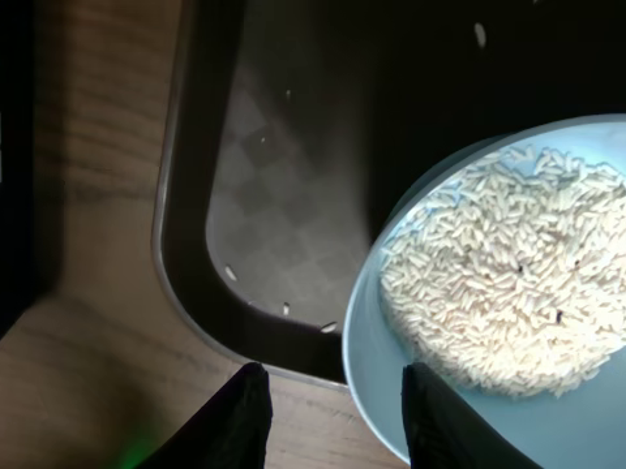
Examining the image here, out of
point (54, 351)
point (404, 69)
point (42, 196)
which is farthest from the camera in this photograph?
point (54, 351)

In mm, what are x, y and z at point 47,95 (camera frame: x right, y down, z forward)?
(-88, -46, 143)

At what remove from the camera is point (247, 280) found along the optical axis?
163 mm

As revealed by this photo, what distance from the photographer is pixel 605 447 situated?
13.3cm

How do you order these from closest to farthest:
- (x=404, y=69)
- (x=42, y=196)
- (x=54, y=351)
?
1. (x=404, y=69)
2. (x=42, y=196)
3. (x=54, y=351)

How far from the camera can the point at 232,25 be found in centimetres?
12.9

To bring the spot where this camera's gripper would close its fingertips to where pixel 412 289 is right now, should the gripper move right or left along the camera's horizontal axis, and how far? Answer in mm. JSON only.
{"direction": "right", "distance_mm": 32}

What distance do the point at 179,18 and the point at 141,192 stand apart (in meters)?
0.060

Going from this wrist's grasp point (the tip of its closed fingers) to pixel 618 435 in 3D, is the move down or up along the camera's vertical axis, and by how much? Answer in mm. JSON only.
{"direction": "down", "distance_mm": 32}

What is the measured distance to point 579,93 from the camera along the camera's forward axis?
0.128 meters

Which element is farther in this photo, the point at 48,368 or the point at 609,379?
the point at 48,368

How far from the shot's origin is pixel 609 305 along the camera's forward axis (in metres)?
0.137

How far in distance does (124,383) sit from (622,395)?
0.195 m

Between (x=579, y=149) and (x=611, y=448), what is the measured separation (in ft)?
0.318

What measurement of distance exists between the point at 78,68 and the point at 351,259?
0.364 feet

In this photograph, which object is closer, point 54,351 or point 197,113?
point 197,113

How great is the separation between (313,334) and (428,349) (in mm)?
45

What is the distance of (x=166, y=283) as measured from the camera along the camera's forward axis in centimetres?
14.8

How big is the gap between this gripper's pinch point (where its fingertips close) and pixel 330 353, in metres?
0.073

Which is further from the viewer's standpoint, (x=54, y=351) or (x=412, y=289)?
(x=54, y=351)

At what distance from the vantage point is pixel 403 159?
0.140 meters

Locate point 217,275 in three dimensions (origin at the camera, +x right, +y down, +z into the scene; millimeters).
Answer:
(-36, 16, 162)

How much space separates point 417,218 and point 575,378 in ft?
0.275

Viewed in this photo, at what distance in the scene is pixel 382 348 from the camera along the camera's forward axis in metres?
0.143

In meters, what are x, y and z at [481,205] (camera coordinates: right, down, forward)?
(0.055, -0.010, 0.136)

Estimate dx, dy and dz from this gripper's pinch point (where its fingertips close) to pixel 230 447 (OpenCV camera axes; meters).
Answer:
(-0.018, 0.004, -0.020)

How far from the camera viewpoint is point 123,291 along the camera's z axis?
0.171m
